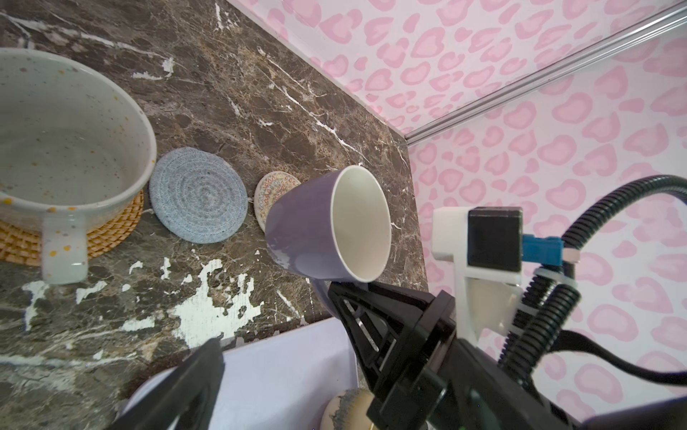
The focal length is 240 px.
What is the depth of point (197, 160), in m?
0.29
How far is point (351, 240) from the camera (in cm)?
24.1
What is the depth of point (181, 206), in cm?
26.3
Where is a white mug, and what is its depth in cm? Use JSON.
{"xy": [77, 138], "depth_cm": 20.8}
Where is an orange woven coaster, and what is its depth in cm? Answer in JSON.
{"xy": [101, 244], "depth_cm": 21.1}
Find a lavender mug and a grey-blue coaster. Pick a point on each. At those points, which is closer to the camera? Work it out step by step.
Lavender mug: at (327, 224), depth ≈ 16.3 cm
Grey-blue coaster: at (199, 197), depth ≈ 27.8 cm
Depths: 16.3 < 27.8
Closer: lavender mug
